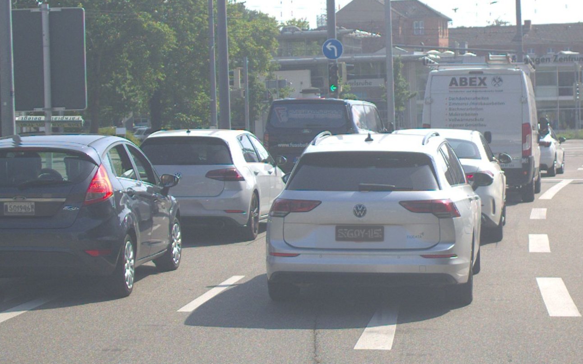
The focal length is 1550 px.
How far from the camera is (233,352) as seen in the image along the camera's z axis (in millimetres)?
10480

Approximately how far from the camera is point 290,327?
1180 centimetres

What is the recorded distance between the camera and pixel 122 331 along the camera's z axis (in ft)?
37.8

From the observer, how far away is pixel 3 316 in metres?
12.4

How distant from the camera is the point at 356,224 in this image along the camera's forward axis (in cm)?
1225

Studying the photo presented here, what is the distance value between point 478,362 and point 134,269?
13.9 ft

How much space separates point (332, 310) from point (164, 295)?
1.79 meters

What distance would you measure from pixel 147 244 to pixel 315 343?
3.52m

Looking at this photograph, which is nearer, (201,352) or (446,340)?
(201,352)

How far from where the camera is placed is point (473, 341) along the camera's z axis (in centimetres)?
1114

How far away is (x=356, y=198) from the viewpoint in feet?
40.2

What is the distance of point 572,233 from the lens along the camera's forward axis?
69.7 ft

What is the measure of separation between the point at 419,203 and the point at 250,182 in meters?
7.49

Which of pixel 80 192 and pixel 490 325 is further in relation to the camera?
pixel 80 192

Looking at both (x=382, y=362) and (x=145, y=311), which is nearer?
(x=382, y=362)

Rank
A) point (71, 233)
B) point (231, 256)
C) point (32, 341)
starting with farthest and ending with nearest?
1. point (231, 256)
2. point (71, 233)
3. point (32, 341)

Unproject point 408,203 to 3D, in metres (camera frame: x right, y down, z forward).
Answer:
(0.92, 0.17, 12.16)

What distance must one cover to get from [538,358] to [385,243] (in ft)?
8.01

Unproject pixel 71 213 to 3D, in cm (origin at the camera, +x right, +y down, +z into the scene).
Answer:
(-187, 26, 1316)

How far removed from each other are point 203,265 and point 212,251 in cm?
180

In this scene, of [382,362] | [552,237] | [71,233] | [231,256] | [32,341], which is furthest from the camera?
[552,237]

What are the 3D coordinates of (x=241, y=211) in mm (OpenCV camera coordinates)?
(-626, 366, 19486)

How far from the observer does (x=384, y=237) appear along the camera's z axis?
1232 cm
